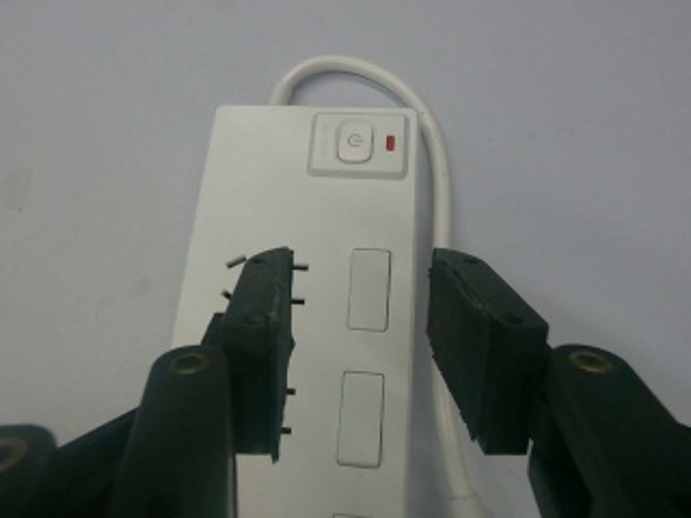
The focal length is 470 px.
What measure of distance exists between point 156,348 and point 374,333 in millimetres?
92

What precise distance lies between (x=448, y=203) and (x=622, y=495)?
0.154m

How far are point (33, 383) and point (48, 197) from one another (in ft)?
0.282

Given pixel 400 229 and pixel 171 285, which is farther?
pixel 171 285

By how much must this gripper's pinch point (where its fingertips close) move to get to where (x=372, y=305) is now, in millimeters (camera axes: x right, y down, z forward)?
(7, 10, 53)

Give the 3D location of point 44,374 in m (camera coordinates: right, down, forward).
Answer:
(-0.126, 0.048, 0.188)

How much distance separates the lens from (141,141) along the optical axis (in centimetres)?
22.1

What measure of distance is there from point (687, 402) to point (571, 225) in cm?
7.6

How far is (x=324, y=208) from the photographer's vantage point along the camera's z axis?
0.178 metres

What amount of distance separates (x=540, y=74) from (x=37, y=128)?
0.245m

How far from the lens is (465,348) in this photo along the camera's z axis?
0.084m

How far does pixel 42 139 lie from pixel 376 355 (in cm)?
19.7

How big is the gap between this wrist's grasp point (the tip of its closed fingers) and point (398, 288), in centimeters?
5.7

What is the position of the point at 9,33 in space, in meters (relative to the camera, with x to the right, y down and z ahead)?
(-0.186, -0.125, 0.247)

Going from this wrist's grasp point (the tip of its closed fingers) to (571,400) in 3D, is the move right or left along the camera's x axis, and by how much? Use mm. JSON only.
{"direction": "right", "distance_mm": 27}

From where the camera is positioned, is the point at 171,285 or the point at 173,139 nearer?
the point at 171,285

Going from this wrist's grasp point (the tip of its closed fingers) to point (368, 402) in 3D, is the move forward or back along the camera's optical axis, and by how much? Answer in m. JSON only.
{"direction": "forward", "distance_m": 0.043}

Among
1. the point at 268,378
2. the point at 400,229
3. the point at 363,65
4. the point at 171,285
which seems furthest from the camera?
the point at 363,65

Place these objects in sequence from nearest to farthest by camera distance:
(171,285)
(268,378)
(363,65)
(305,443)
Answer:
(268,378) < (305,443) < (171,285) < (363,65)

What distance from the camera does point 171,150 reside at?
0.716ft

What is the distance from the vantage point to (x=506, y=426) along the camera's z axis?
0.254 feet

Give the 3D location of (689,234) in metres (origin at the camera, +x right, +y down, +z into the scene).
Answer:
(0.137, -0.010, 0.194)

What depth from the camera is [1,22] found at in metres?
0.250

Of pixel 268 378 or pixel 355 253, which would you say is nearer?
pixel 268 378

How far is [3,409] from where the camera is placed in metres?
0.185

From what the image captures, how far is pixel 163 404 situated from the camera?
61 mm

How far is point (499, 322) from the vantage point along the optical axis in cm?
7.5
